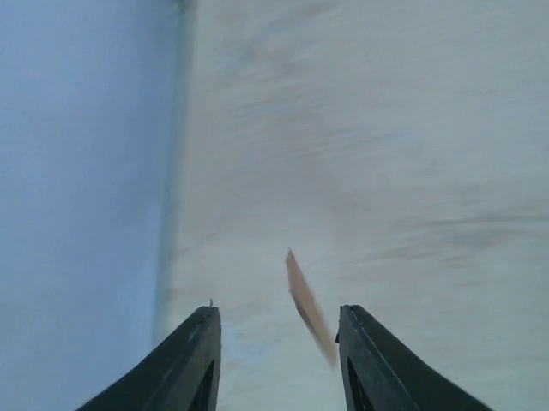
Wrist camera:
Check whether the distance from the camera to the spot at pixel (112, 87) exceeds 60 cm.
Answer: no
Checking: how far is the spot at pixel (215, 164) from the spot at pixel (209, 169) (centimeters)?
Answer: 0.6
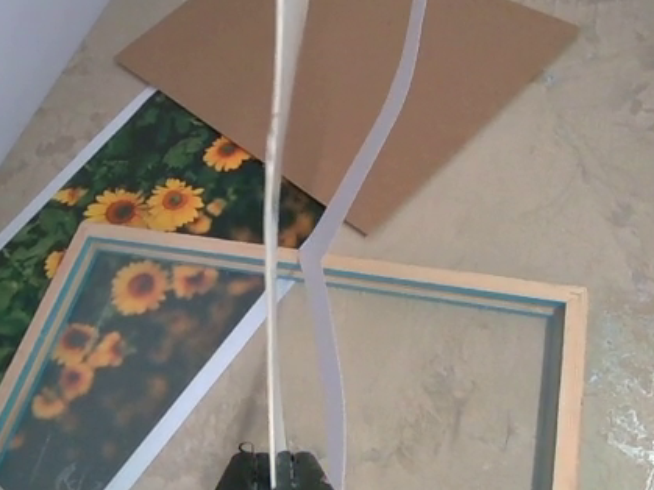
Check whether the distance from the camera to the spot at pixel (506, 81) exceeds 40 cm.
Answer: yes
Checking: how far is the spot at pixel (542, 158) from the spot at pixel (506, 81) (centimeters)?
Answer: 9.7
